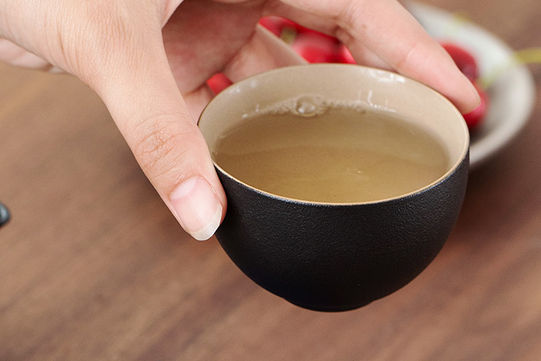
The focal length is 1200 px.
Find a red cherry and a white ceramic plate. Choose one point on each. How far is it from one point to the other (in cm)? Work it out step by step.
Red cherry: at (316, 47), depth ≈ 46.1 cm
White ceramic plate: at (488, 61), depth ≈ 46.2 cm
Offset in the image plane ≈ 6.6 cm
Depth offset = 46.2 - 46.1 = 0.1 cm
Total distance = sqrt(offset in the image plane^2 + depth offset^2) = sqrt(6.6^2 + 0.1^2) = 6.6 cm
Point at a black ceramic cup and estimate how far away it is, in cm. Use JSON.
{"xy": [340, 230], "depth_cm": 28.4}
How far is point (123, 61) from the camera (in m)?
0.307
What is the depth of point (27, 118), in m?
0.440
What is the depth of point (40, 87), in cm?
45.5
